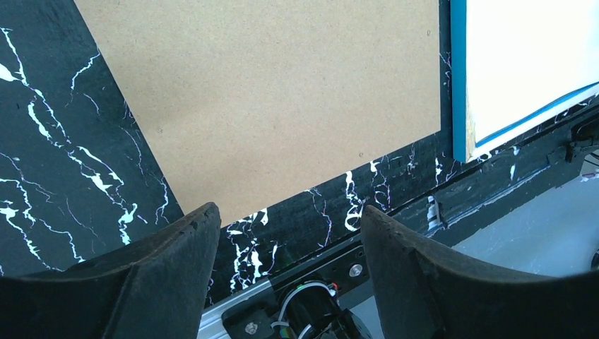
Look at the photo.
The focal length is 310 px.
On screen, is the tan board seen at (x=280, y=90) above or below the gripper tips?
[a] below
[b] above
b
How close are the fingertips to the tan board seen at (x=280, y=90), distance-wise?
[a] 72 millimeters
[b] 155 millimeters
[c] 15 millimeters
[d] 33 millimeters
b
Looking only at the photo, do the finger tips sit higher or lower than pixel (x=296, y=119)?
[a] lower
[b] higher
a
